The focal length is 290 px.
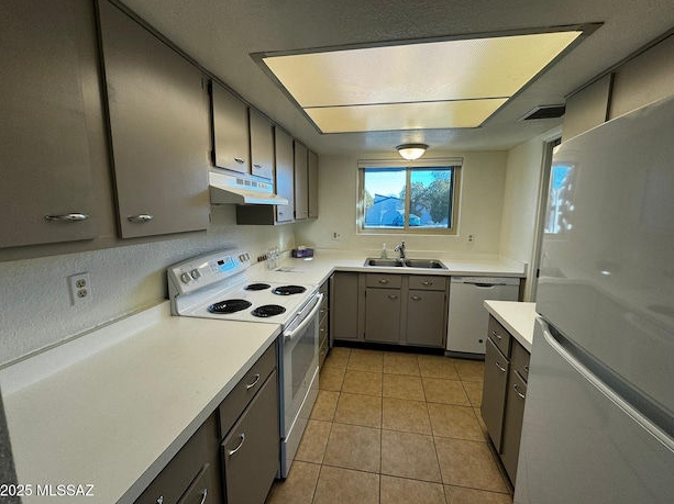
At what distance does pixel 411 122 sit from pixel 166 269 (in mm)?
1939

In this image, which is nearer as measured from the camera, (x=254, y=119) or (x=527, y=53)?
(x=527, y=53)

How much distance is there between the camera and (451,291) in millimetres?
2782

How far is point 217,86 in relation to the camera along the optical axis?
1.44 m

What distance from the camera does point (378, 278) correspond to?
2.92 m

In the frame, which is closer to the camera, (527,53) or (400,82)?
(527,53)

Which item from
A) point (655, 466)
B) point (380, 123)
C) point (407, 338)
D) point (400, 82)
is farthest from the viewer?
point (407, 338)

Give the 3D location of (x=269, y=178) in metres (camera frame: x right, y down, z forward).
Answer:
(-0.49, -0.54, 2.10)

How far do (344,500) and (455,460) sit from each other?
0.71 m

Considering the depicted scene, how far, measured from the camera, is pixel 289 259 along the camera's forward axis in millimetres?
3299

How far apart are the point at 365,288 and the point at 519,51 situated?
218 centimetres

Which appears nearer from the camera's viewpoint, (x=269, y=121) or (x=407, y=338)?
(x=269, y=121)

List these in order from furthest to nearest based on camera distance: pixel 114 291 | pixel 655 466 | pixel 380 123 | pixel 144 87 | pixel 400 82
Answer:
pixel 380 123, pixel 400 82, pixel 114 291, pixel 144 87, pixel 655 466

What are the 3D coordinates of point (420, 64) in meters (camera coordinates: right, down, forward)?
(0.41, -0.91, 1.39)

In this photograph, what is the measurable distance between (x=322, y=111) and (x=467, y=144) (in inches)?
64.9

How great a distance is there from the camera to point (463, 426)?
6.53ft

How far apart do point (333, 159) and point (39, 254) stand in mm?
3073

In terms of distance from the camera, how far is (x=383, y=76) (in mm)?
1508

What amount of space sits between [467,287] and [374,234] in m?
1.24

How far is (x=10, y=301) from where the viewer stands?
0.90 metres

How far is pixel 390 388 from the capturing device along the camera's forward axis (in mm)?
2410

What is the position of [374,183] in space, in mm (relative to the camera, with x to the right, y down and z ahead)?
(467, -845, 3552)

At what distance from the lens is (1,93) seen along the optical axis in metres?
0.63
